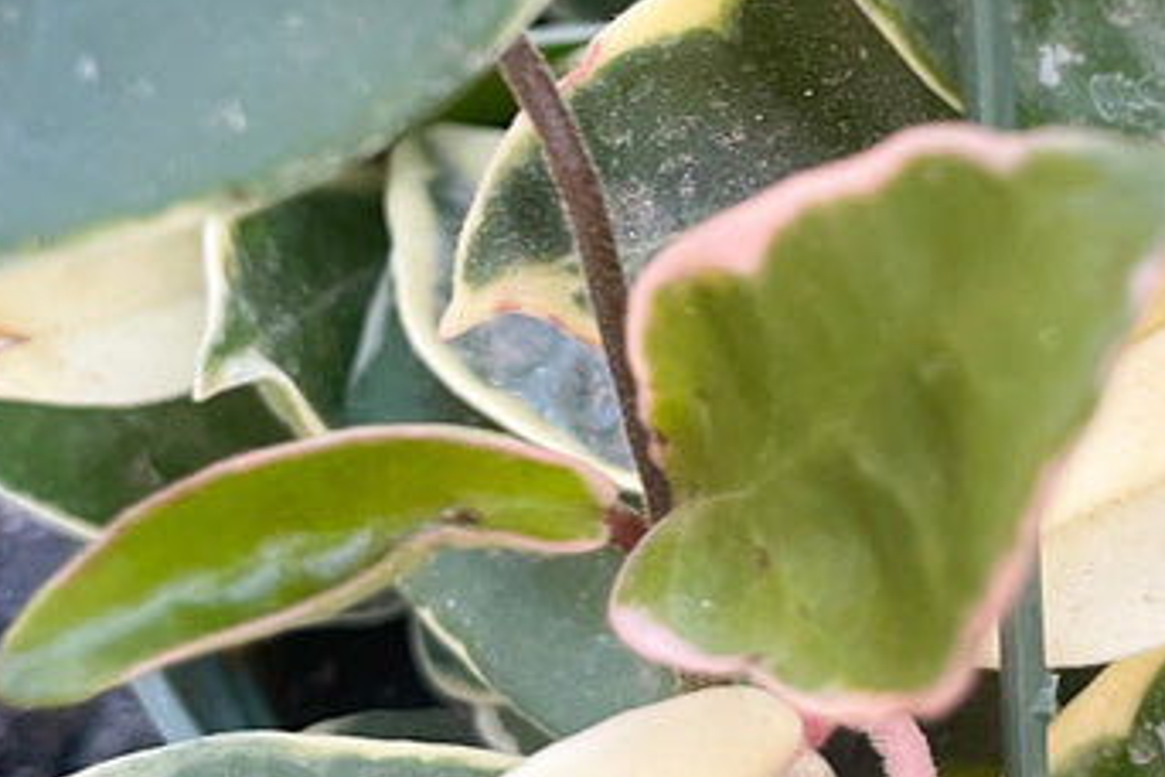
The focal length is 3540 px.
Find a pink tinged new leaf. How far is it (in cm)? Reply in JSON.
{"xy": [880, 403], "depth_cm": 18.1}
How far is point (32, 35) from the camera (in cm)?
18.2
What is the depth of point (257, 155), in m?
0.181
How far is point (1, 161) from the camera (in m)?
0.179
